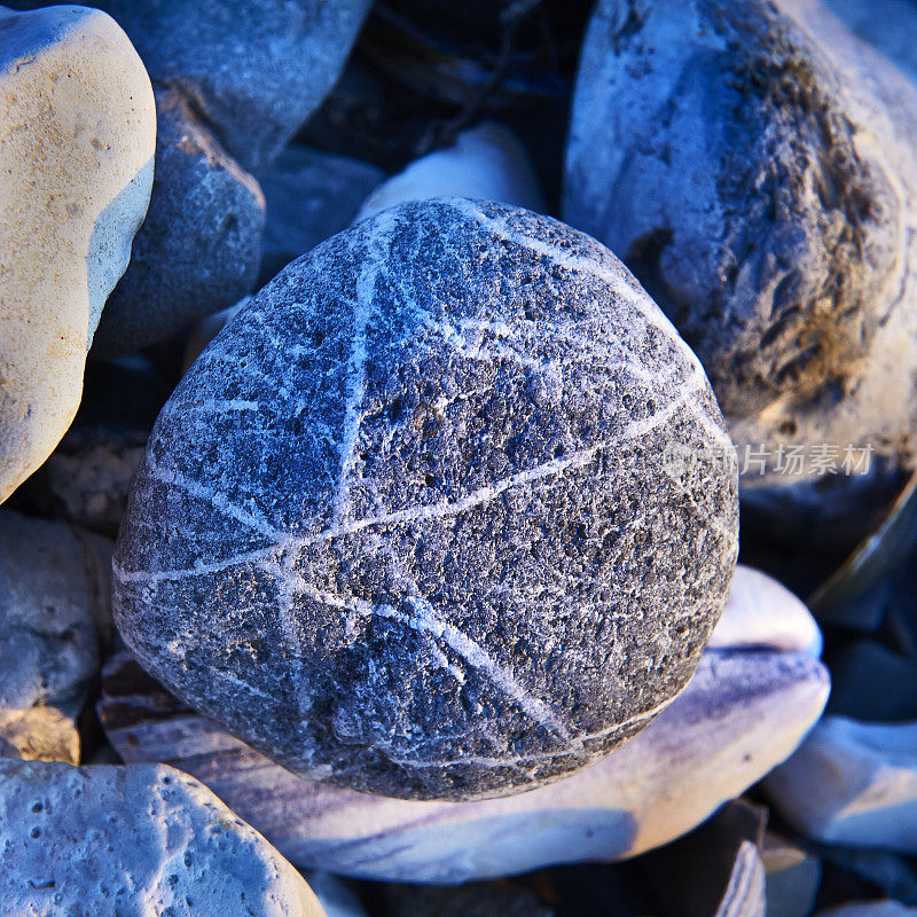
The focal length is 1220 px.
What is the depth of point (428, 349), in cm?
11.5
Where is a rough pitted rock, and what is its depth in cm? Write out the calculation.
Position in the image: (436, 510)
Endpoints: (156, 675), (692, 354)
Size in the image = √((692 - 156)² + (675 - 354)²) = 625 px
Real size ≈ 6.0 cm
Depth = focal length × real size / size in the image = 1220 × 6.0 / 625 = 11.7 cm
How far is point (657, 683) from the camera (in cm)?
12.3
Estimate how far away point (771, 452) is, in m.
0.167
